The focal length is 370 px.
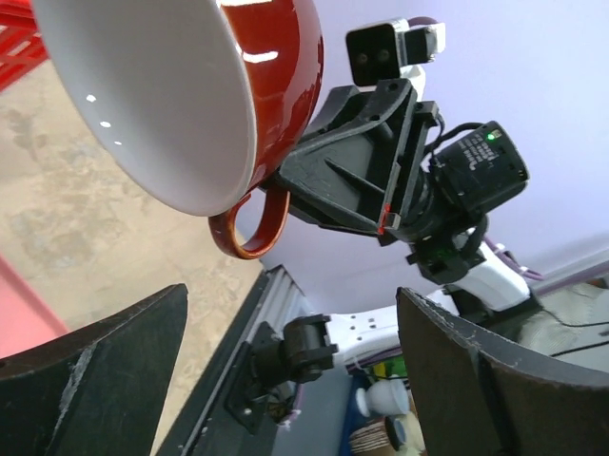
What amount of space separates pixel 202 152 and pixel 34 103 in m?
0.495

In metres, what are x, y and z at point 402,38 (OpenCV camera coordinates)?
(0.065, -0.136, 0.260)

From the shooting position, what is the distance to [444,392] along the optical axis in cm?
9.5

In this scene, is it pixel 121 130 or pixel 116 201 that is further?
pixel 116 201

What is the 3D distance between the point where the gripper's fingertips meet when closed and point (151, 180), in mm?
78

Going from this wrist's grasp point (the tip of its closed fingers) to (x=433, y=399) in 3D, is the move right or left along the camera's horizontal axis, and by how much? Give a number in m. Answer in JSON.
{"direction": "right", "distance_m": 0.043}

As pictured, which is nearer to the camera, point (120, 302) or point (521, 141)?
point (120, 302)

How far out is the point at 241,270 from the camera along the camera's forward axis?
0.726 metres

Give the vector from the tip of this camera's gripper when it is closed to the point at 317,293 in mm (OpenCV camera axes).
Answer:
(24, 122, 730)

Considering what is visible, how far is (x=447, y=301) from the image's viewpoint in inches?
22.09

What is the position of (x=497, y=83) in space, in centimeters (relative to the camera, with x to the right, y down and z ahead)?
(32.5, -25.8, 63.9)

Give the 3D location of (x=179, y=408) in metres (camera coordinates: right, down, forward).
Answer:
(-0.163, 0.221, 0.456)

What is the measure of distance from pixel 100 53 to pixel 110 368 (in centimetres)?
11.8

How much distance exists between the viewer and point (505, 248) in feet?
2.463

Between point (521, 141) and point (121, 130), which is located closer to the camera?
point (121, 130)

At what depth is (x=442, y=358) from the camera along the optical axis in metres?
0.097

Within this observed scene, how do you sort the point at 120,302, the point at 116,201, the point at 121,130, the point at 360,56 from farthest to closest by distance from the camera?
the point at 116,201 > the point at 120,302 > the point at 360,56 > the point at 121,130

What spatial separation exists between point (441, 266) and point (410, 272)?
0.487 metres

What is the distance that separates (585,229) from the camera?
710mm

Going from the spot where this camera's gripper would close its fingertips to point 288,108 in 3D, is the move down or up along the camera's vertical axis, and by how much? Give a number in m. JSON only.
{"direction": "up", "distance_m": 0.065}

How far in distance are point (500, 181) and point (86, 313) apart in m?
0.438

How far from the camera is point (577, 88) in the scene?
620 millimetres

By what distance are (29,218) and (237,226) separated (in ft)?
1.449

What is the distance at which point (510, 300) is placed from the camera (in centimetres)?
48.8

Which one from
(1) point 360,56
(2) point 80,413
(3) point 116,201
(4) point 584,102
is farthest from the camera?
(4) point 584,102

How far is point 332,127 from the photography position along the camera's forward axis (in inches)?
9.27

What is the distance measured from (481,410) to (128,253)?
0.515 m
